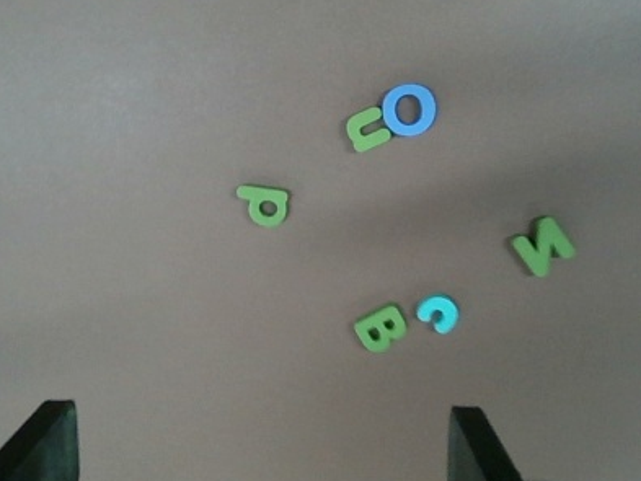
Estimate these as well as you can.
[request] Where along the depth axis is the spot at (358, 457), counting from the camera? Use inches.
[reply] Around 17.9 in.
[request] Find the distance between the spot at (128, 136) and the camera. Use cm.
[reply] Around 39.6 cm.
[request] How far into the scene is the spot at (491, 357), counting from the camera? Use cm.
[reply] Around 44.0 cm.
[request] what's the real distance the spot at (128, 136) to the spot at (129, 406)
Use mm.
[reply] Around 187 mm.
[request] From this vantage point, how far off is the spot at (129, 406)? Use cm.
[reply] Around 44.1 cm.
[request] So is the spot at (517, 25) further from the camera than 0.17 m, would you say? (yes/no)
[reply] Yes.
